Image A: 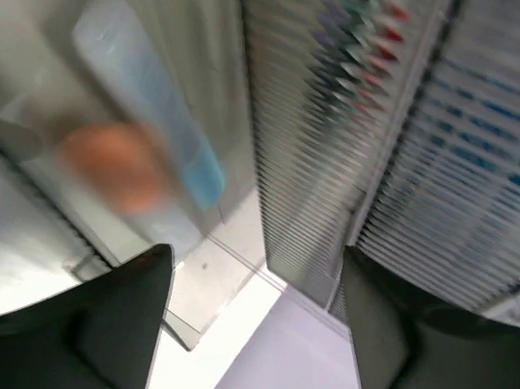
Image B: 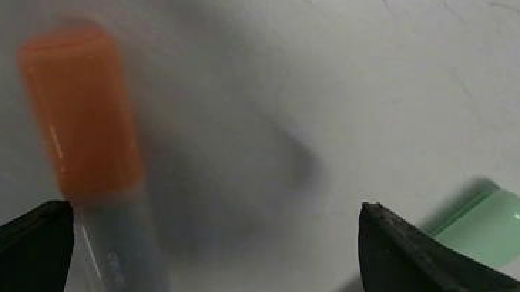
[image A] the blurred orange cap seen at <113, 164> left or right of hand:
left
